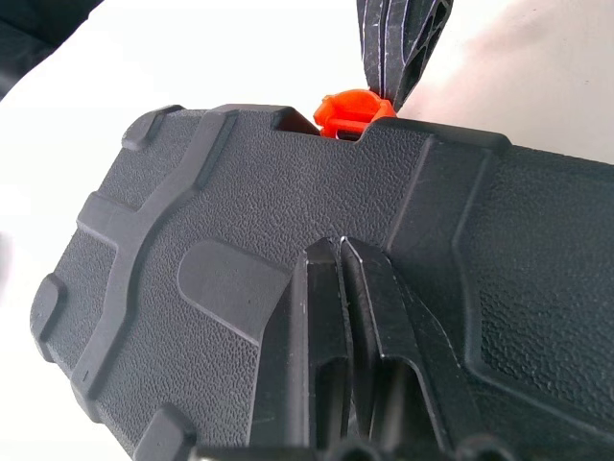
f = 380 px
(1) Tell me the distance between the textured lid at [192, 240] and the point at [602, 357].
Solution: About 0.118 meters.
(2) Which one is closer to the lens, the point at [521, 364] or the point at [149, 362], in this image?
Solution: The point at [521, 364].
(3) I'd like the distance from the camera to the point at [269, 327].
Solution: About 0.068 meters.
(4) What's the as-the-crow-flies distance from the point at [47, 341] to the point at [149, 362]?
Solution: About 0.079 meters.
(5) quick q: the textured lid at [192, 240] under 0.3 meters from the cam? Reply YES or NO.
Solution: YES.
(6) How far does the point at [90, 367] lie from the point of view of this shot?
Solution: About 0.139 meters.
(7) depth check: the point at [47, 341] vs the point at [602, 357], which is farther
Solution: The point at [47, 341].
